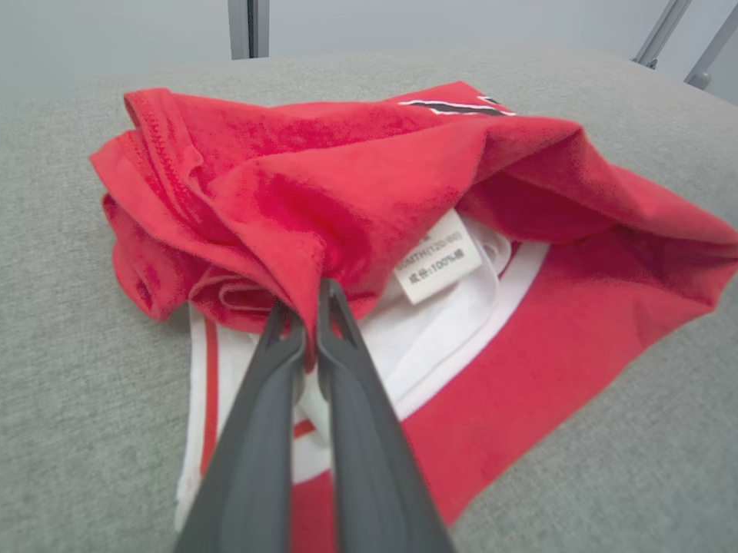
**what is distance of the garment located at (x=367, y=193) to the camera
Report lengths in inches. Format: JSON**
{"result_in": 4.1}

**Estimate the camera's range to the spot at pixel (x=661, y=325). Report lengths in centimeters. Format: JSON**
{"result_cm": 15.1}

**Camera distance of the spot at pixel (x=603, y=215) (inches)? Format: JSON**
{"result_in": 5.6}

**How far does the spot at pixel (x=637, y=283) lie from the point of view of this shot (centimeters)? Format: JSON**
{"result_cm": 15.7}

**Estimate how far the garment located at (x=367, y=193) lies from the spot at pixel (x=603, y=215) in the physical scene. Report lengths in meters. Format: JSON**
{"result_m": 0.092}

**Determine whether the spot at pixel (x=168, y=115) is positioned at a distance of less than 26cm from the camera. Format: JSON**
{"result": true}

